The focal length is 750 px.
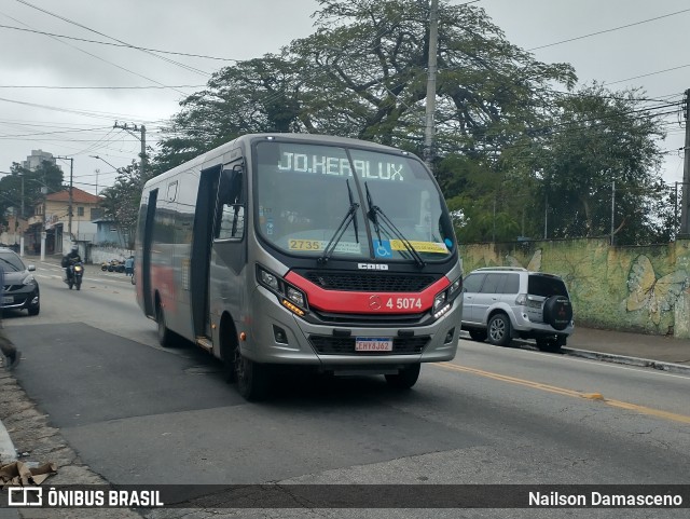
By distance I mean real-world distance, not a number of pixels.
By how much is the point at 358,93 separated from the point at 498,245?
1824 centimetres

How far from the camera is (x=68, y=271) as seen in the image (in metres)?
29.3

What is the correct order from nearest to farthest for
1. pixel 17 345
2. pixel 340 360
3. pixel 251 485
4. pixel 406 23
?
pixel 251 485 < pixel 340 360 < pixel 17 345 < pixel 406 23

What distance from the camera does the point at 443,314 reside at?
27.1ft

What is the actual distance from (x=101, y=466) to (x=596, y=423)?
4.89 meters

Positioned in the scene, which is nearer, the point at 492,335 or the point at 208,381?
the point at 208,381

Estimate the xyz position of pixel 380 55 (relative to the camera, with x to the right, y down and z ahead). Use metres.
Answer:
(1.90, -11.05, 40.53)

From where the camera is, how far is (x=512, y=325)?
1727 centimetres

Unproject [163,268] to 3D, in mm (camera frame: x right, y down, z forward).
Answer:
(-3039, 144, 12500)

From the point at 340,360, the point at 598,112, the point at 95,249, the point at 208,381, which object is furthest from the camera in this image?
the point at 95,249

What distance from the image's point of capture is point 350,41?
4003cm

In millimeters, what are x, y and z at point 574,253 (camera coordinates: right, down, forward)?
(6837, -193, 22297)

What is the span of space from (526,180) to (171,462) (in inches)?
819

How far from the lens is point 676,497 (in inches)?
211

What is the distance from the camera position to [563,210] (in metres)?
23.9

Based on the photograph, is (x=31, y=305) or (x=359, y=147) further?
(x=31, y=305)

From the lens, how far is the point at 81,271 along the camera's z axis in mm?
29031

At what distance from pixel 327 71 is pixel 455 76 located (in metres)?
8.20

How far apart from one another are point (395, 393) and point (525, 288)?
9.02 m

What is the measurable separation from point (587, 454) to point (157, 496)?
11.9 ft

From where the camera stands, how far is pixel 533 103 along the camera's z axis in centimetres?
3841

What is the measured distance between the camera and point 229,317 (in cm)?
877
